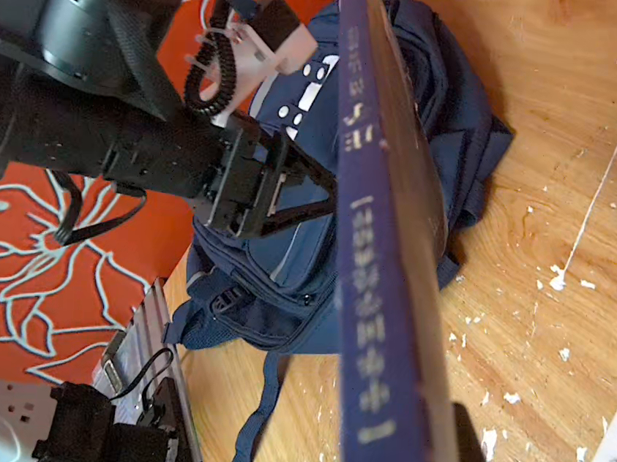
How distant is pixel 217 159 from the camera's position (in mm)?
335

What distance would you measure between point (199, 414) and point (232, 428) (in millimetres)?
75

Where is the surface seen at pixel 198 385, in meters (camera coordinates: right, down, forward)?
(-0.117, 0.161, 0.648)

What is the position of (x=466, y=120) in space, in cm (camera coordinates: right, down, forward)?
(13.2, -8.6, 38.7)

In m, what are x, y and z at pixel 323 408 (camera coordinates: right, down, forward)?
(0.018, 0.140, 0.461)

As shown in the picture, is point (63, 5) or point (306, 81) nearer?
point (63, 5)

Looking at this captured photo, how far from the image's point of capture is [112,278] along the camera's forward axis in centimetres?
87.1

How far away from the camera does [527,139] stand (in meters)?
0.370

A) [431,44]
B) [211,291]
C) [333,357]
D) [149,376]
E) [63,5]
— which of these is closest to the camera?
[63,5]

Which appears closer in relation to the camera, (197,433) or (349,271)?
(349,271)

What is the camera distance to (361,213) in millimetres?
72

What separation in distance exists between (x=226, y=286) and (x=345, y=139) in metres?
0.506

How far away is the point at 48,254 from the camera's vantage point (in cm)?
82.3

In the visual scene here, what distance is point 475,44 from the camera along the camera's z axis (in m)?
0.461

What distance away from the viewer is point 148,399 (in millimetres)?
722

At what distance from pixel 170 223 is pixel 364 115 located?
0.811 m

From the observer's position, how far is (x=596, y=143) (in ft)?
1.043

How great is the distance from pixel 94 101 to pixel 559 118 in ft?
1.040

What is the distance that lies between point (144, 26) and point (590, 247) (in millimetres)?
291

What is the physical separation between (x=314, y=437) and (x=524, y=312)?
218mm

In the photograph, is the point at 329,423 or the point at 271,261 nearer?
the point at 329,423

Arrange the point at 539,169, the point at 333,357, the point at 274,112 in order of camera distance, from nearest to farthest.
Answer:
the point at 539,169 < the point at 333,357 < the point at 274,112

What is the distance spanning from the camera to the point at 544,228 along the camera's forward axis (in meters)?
0.333
